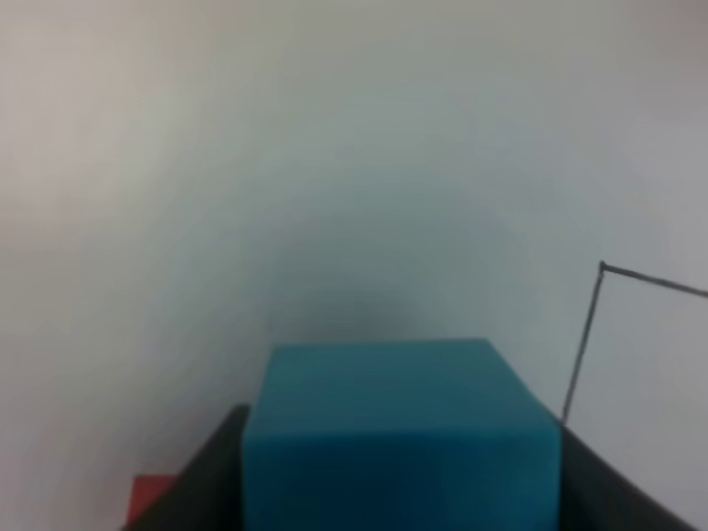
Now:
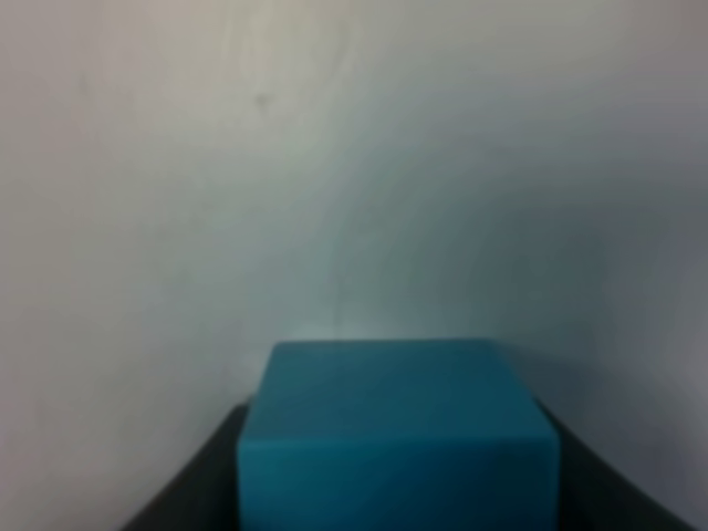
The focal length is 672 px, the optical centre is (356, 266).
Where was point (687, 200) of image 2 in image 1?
[426, 255]
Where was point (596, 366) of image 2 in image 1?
[384, 327]
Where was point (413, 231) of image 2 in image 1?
[309, 255]
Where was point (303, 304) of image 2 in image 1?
[254, 285]
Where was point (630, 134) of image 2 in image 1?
[404, 224]
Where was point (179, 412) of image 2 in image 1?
[184, 333]
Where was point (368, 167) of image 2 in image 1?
[293, 224]
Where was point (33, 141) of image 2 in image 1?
[136, 191]
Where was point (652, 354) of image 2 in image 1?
[407, 323]
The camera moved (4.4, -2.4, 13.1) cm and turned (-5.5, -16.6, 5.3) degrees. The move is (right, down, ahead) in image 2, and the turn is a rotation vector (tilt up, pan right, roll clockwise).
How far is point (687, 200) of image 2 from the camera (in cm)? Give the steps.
Match in image 1: (426, 255)
Lens distortion: small
With the camera's turn undone = (426, 255) rotated by (5.5, 16.6, -5.3) degrees = (631, 170)
Parallax in x = 631 - 687 = -56 px
Pixels from centre = 631 - 356 = 275 px
Depth = (focal length × move right - pixels from centre × move ahead) / parallax = (672 × 4.4 - 275 × 13.1) / (-56) = (2956.8 - 3602.5) / (-56) = -645.7 / (-56) = 11.5 cm
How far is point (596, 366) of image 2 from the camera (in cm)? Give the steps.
Match in image 1: (384, 327)
Lens distortion: small
With the camera's turn undone = (384, 327) rotated by (5.5, 16.6, -5.3) degrees = (589, 251)
Parallax in y = 251 - 366 = -115 px
Pixels from centre = 251 - 266 = -15 px
Depth = (focal length × move down - pixels from centre × move ahead) / parallax = (672 × (-2.4) - (-15) × 13.1) / (-115) = (-1612.8 - (-196.5)) / (-115) = -1416.3 / (-115) = 12.3 cm
